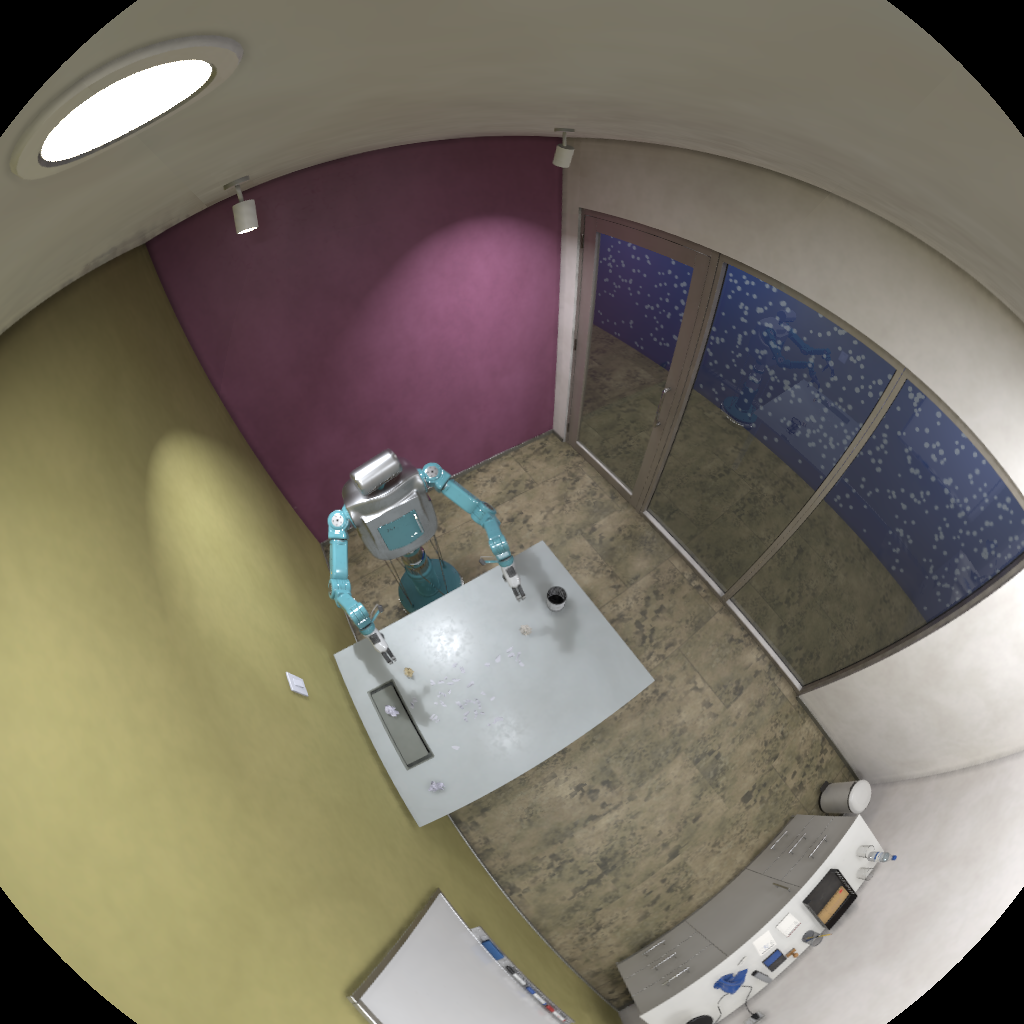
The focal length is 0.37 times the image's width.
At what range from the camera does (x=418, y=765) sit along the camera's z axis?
1457mm

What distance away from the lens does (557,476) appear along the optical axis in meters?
3.42

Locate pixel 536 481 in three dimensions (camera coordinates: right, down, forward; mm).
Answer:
(218, -272, 3394)

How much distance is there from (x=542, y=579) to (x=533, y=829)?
63.55 inches

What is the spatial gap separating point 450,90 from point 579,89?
0.556 feet

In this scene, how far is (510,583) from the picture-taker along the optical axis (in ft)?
4.93

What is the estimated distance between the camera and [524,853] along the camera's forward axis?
5.542 feet

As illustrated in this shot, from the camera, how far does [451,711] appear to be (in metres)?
1.62

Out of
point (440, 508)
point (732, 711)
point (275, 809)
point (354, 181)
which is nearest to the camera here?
point (275, 809)

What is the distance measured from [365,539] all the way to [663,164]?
95.65 inches

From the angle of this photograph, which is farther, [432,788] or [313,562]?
[313,562]

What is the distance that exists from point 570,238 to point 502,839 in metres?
3.94

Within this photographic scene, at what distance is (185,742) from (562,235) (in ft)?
10.25

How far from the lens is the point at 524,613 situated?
190.5 centimetres

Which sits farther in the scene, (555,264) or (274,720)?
(555,264)

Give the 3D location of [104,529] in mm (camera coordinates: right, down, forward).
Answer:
(-919, 39, 508)

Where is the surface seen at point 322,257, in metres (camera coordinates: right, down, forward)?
(-1.007, -1.352, 1.543)

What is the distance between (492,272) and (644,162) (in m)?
1.21

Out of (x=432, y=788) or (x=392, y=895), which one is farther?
(x=432, y=788)

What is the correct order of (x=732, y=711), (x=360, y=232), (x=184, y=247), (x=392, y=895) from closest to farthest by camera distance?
(x=392, y=895) → (x=184, y=247) → (x=360, y=232) → (x=732, y=711)

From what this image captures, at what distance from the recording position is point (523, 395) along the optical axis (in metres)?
3.18

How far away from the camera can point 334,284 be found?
1697mm

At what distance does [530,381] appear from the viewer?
3100 mm
